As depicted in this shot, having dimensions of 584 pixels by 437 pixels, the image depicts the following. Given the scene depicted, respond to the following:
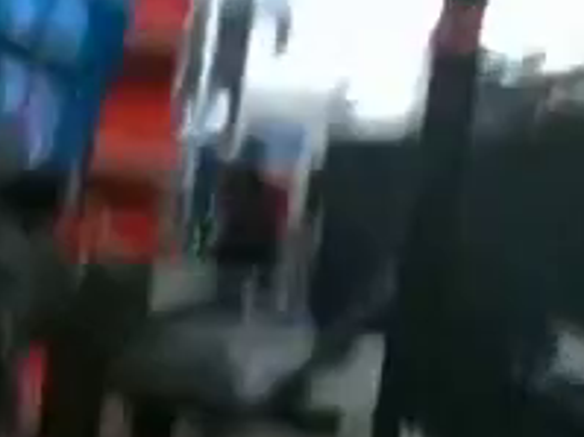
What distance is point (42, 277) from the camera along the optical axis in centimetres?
58.4

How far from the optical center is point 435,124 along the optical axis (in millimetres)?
819

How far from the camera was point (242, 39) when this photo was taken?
11.976 feet

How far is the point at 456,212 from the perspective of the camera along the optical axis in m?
0.812

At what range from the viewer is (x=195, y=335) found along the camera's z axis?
127.7 cm

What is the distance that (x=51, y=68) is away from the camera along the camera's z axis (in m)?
1.659

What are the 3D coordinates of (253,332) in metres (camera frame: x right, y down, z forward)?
(-0.052, 0.163, 1.334)

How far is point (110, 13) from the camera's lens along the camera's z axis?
1845 mm

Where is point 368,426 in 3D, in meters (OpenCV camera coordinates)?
(0.068, 0.185, 0.827)

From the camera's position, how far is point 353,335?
0.821 meters

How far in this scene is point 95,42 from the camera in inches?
71.17

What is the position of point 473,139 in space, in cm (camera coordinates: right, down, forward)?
(16.2, -6.9, 84.7)
